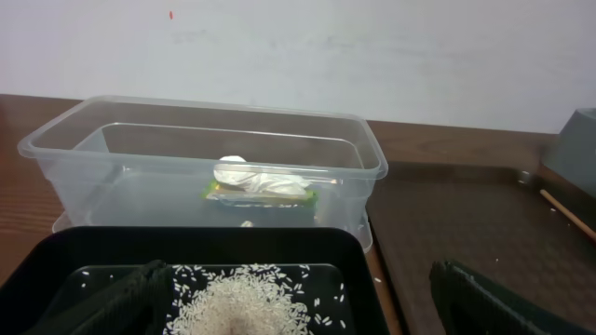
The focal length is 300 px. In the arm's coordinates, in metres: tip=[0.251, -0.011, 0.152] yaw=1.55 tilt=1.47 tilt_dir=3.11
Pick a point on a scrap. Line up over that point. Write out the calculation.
Scrap: at (252, 180)
Going straight down, the gripper lands: below the image
Gap right in the image ≈ -0.033 m
Gap up in the image ≈ 0.157 m
Image right, in the arm's axes = (cos(yaw), sin(yaw)) = (cos(1.55), sin(1.55)) = (0.021, 1.000)
Image up, in the arm's axes = (-sin(yaw), cos(yaw)) = (-1.000, 0.021)
Move = gap right · image right + gap up · image up = -0.033 · (0.021, 1.000) + 0.157 · (-1.000, 0.021) = (-0.158, -0.030) m
New position = tip + move = (0.251, -0.011) + (-0.158, -0.030) = (0.093, -0.041) m
Length of the move = √((-0.158)² + (-0.030)²) = 0.161 m
Lined up to begin with (within 0.02 m)? 0.161 ≥ 0.02, so no
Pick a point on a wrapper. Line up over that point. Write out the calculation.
Wrapper: at (265, 197)
Going straight down, the gripper lands: below the image
Gap right in the image ≈ -0.021 m
Gap up in the image ≈ 0.158 m
Image right, in the arm's axes = (cos(yaw), sin(yaw)) = (cos(1.55), sin(1.55)) = (0.021, 1.000)
Image up, in the arm's axes = (-sin(yaw), cos(yaw)) = (-1.000, 0.021)
Move = gap right · image right + gap up · image up = -0.021 · (0.021, 1.000) + 0.158 · (-1.000, 0.021) = (-0.158, -0.018) m
New position = tip + move = (0.251, -0.011) + (-0.158, -0.018) = (0.093, -0.029) m
Length of the move = √((-0.158)² + (-0.018)²) = 0.159 m
Lined up to begin with (within 0.02 m)? 0.159 ≥ 0.02, so no
